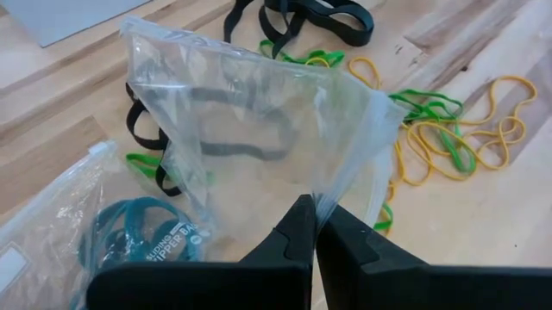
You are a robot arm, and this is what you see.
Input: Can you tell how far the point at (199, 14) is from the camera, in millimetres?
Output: 335 mm.
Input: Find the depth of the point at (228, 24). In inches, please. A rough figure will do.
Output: 12 in.
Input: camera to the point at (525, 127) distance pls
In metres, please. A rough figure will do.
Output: 0.28 m.
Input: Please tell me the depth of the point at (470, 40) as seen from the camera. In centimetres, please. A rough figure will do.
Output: 33 cm.
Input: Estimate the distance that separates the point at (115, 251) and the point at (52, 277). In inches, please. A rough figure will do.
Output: 3 in.
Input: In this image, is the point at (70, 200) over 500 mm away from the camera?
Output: No.
